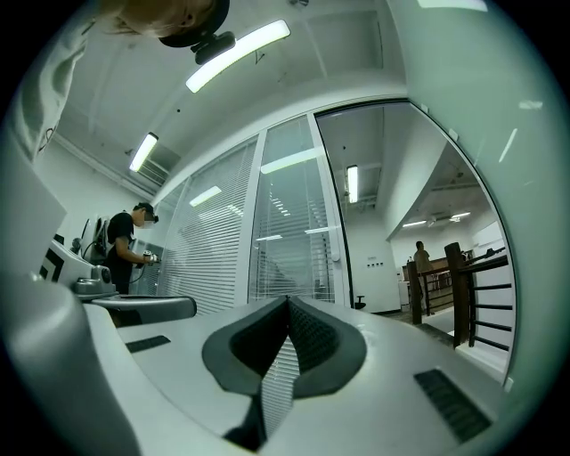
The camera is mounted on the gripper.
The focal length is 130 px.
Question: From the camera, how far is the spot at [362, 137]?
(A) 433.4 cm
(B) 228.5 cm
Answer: (B) 228.5 cm

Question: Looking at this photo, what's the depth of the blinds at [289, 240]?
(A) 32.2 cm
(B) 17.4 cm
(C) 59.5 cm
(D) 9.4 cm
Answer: (C) 59.5 cm

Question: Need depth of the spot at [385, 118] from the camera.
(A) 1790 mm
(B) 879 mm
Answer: (A) 1790 mm

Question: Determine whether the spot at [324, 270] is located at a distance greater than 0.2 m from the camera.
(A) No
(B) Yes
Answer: (B) Yes

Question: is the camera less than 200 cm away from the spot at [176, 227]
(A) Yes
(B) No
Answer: (A) Yes

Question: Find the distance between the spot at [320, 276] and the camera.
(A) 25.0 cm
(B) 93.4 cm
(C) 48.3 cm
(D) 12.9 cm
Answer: (C) 48.3 cm

